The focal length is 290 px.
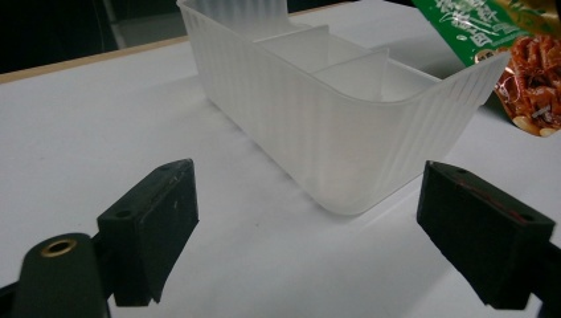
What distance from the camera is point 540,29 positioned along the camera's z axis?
276 mm

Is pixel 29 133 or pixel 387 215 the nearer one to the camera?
pixel 387 215

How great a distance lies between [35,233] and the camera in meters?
0.185

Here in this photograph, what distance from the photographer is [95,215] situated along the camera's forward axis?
0.196 m

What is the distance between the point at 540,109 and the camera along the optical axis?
262mm

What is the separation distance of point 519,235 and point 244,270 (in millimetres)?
136

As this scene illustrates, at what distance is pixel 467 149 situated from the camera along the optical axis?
0.250m

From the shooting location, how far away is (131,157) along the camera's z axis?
0.794 feet

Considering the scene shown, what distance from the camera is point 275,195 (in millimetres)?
210

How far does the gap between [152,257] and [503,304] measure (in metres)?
0.087

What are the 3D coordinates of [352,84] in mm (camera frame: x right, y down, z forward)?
(63, -66, 251)

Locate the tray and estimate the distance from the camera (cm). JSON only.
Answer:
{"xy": [344, 119], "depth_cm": 13.7}

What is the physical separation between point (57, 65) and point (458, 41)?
49.7 centimetres

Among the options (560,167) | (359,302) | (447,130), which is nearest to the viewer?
(359,302)

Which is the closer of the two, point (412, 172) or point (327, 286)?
point (327, 286)

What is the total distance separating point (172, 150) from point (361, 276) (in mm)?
179

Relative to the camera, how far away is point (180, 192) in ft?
0.285

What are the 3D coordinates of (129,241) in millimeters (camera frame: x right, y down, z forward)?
(-34, 19, 65)
